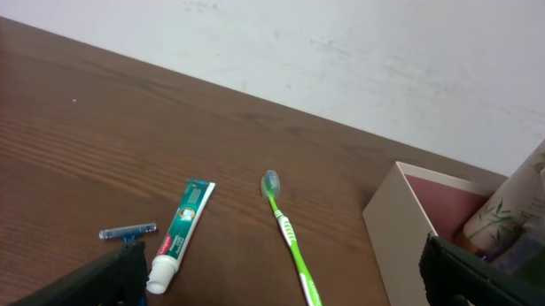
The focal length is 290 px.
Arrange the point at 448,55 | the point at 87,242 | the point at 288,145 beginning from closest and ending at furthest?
1. the point at 87,242
2. the point at 288,145
3. the point at 448,55

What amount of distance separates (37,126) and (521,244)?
0.572 m

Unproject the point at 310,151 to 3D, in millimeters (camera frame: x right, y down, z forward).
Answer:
(66, -2, 492)

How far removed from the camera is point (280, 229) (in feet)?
1.075

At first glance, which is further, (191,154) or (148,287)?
(191,154)

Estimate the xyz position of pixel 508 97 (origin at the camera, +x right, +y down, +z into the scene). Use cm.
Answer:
(48.1, -11.3, 56.9)

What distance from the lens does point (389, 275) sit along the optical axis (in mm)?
298

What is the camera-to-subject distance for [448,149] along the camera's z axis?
64.6cm

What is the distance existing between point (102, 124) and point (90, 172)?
10.0 centimetres

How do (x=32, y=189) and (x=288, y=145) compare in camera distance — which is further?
(x=288, y=145)

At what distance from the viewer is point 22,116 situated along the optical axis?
36.1 centimetres

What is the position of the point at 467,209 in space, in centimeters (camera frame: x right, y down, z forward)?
(26.5, 7.7, 38.2)

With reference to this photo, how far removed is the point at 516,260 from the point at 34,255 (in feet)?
1.516

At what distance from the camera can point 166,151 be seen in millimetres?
384

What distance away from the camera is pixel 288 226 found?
1.039 feet

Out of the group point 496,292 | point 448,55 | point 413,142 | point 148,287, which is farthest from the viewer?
point 413,142

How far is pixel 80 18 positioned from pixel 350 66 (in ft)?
1.765

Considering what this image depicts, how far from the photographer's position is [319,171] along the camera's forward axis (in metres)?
0.451

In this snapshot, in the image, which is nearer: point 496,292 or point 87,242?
point 496,292

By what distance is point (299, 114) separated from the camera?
0.605 meters

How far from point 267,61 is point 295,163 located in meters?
0.239

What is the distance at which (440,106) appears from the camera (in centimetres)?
59.3

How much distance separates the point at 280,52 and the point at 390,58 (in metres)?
0.214
